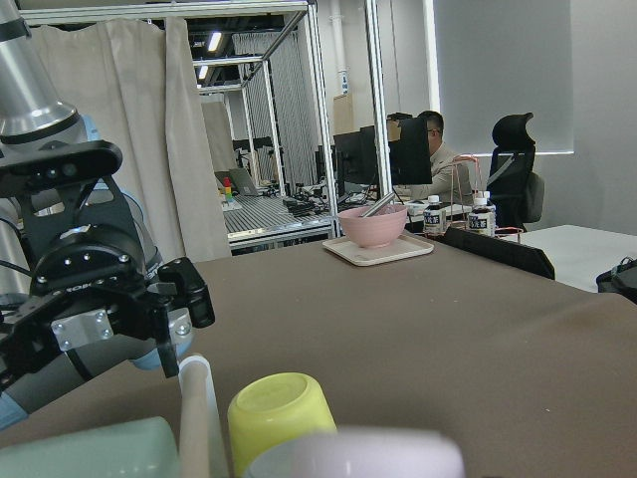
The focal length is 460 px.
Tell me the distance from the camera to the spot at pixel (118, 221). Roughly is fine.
31 cm or so.
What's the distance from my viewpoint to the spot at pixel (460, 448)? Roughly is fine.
Somewhere near 44 cm.
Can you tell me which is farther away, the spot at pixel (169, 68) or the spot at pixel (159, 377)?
Probably the spot at pixel (169, 68).
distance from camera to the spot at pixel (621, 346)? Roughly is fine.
Around 59 cm.
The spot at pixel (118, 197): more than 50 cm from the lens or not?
no
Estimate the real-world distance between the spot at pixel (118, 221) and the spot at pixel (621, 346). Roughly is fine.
~61 cm
